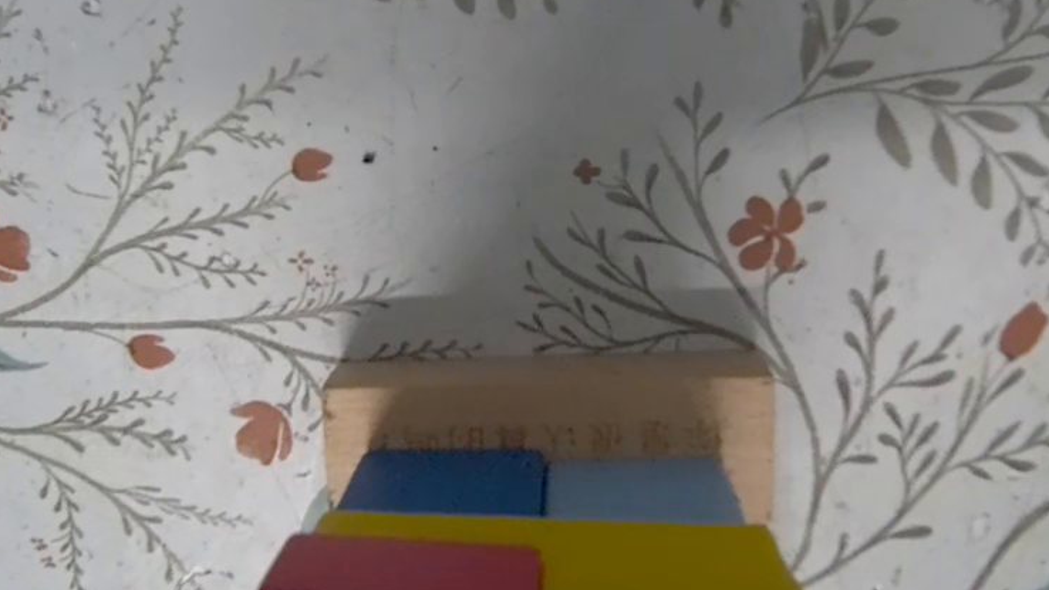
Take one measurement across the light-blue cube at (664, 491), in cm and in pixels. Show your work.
Real size ≈ 2.9 cm
Opposite edges: (548, 486), (734, 494)
Size in pixels = sqrt((734 - 548)^2 + (494 - 486)^2) = 186 px
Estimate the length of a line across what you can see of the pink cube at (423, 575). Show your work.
Real size ≈ 3.0 cm
Opposite edges: (268, 571), (542, 579)
Size in pixels = sqrt((542 - 268)^2 + (579 - 571)^2) = 274 px
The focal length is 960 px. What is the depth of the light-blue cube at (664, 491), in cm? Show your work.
Depth = focal length * real size / size in pixels = 960 * 2.9 / 186 = 15.0 cm
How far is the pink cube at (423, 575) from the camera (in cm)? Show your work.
Depth = focal length * real size / size in pixels = 960 * 3.0 / 274 = 10.5 cm
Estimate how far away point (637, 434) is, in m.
0.158
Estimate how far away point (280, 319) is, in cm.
17.2
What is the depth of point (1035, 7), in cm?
15.8
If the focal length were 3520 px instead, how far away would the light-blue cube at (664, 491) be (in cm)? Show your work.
Depth = focal length * real size / size in pixels = 3520 * 2.9 / 186 = 54.9 cm
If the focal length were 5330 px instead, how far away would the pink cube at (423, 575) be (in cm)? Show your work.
Depth = focal length * real size / size in pixels = 5330 * 3.0 / 274 = 58.4 cm
